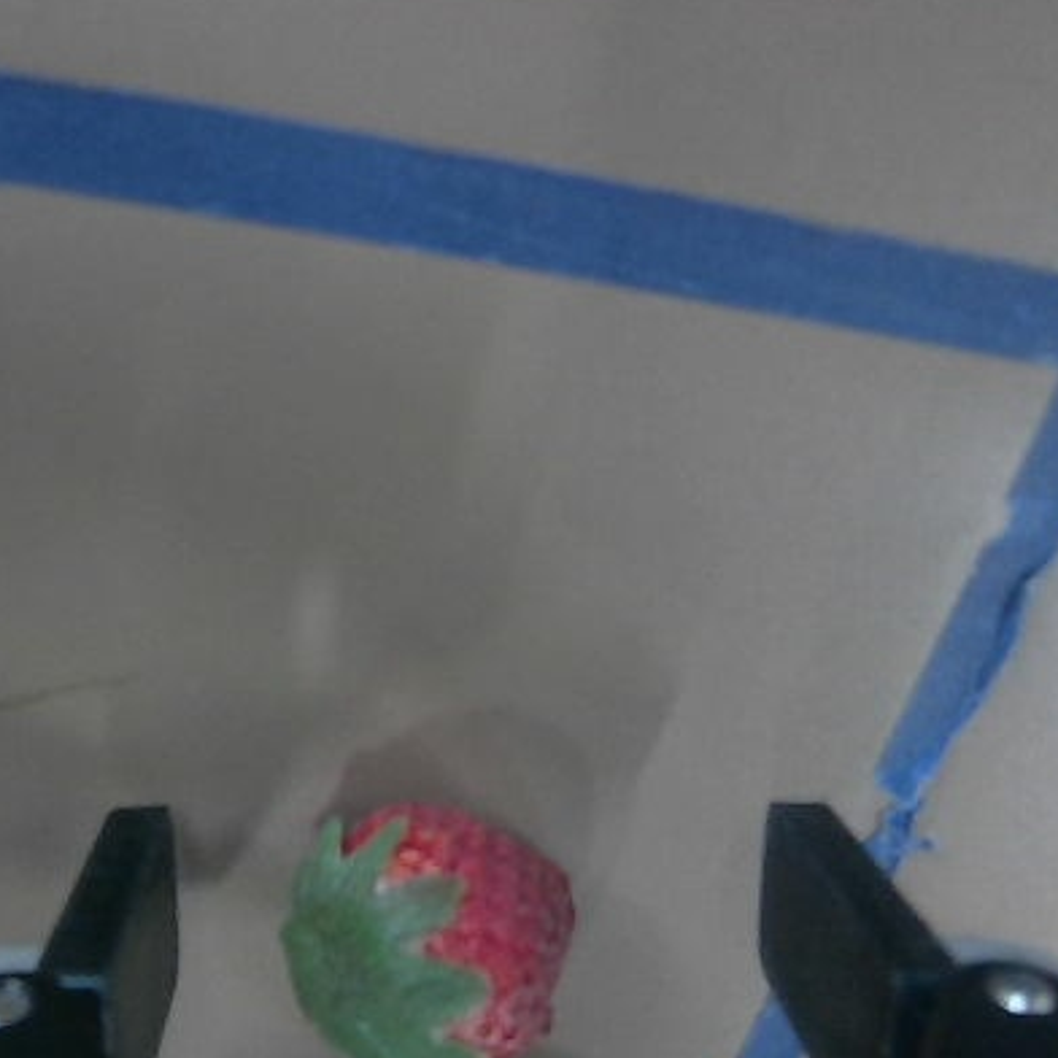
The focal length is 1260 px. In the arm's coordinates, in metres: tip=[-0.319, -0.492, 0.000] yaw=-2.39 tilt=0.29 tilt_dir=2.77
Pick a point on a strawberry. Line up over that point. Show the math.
Strawberry: pixel (430, 921)
Spot straight below the gripper: (468, 865)
Error right in the image ≈ -0.009 m
Error up in the image ≈ 0.014 m (as if seen from straight overhead; perspective puts the point's pixel below the landing spot)
Image right, in the arm's axes = (cos(yaw), sin(yaw)) = (cos(-2.39), sin(-2.39)) = (-0.731, -0.683)
Image up, in the arm's axes = (-sin(yaw), cos(yaw)) = (0.683, -0.731)
Move = error right × image right + error up × image up = -0.009 × (-0.731, -0.683) + 0.014 × (0.683, -0.731) = (0.016, -0.004) m
Goal = tip + move = (-0.319, -0.492) + (0.016, -0.004) = (-0.303, -0.496) m
Distance to move = √(0.016² + (-0.004)²) = 0.016 m
Lined up before the move (within 0.02 m)? 0.016 < 0.02, so yes
